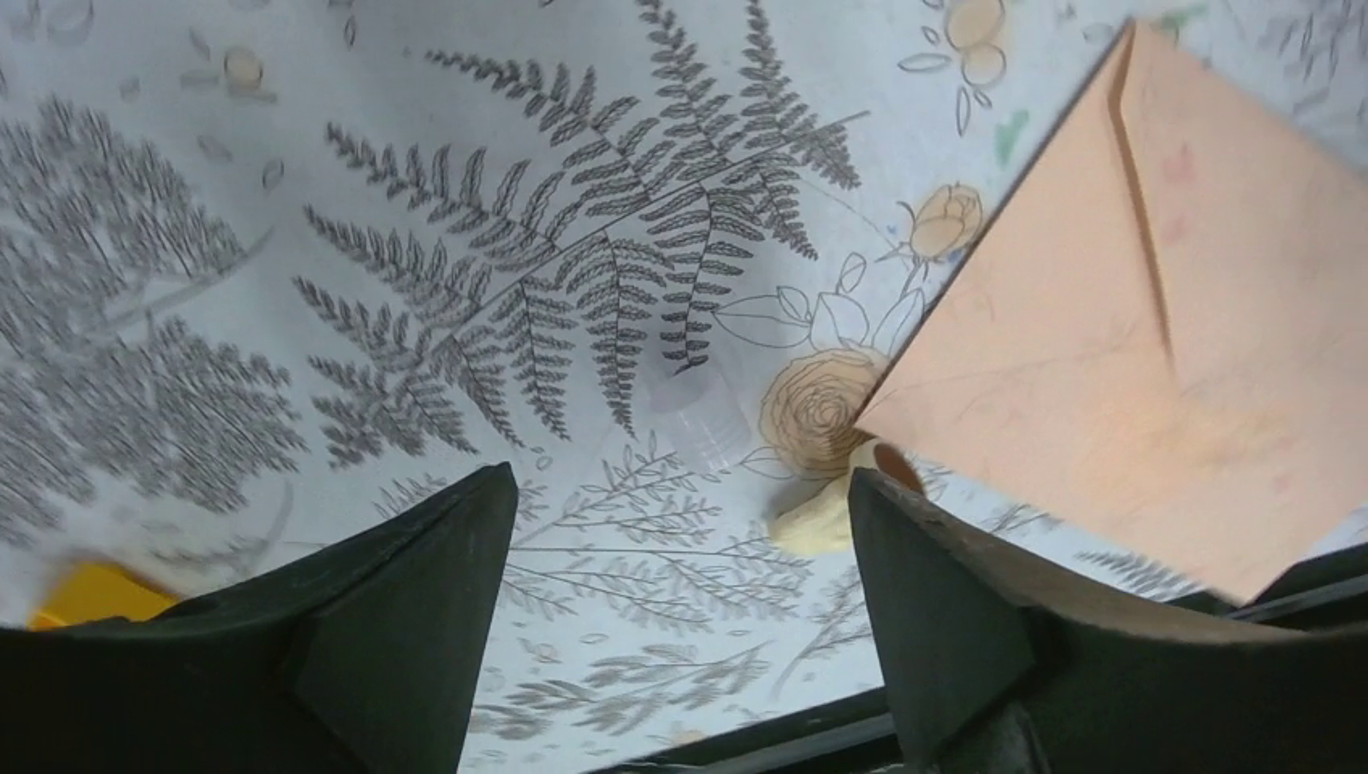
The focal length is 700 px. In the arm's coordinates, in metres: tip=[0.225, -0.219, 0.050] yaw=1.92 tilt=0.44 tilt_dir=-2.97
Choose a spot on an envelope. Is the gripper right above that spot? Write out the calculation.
Envelope: at (1128, 378)
Going straight down, the gripper lands at: (666, 398)
Offset right in the image ≈ 0.125 m
Offset up in the image ≈ 0.004 m
Image right, in the arm's axes = (cos(yaw), sin(yaw)) = (cos(1.92), sin(1.92)) = (-0.342, 0.940)
Image up, in the arm's axes = (-sin(yaw), cos(yaw)) = (-0.940, -0.342)
Move = offset right × image right + offset up × image up = 0.125 × (-0.342, 0.940) + 0.004 × (-0.940, -0.342) = (-0.047, 0.116) m
Target = tip + move = (0.225, -0.219) + (-0.047, 0.116) = (0.178, -0.103) m
Length of the move = √((-0.047)² + 0.116²) = 0.125 m
Lined up (within 0.02 m)? 0.125 ≥ 0.02, so no
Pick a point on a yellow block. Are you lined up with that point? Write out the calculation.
Yellow block: at (97, 592)
Going straight down, the gripper lands at: (666, 398)
Offset right in the image ≈ -0.160 m
Offset up in the image ≈ -0.050 m
Image right, in the arm's axes = (cos(yaw), sin(yaw)) = (cos(1.92), sin(1.92)) = (-0.342, 0.940)
Image up, in the arm's axes = (-sin(yaw), cos(yaw)) = (-0.940, -0.342)
Move = offset right × image right + offset up × image up = -0.160 × (-0.342, 0.940) + (-0.050) × (-0.940, -0.342) = (0.102, -0.133) m
Target = tip + move = (0.225, -0.219) + (0.102, -0.133) = (0.327, -0.352) m
Length of the move = √(0.102² + (-0.133)²) = 0.168 m
Lined up (within 0.02 m)? 0.168 ≥ 0.02, so no
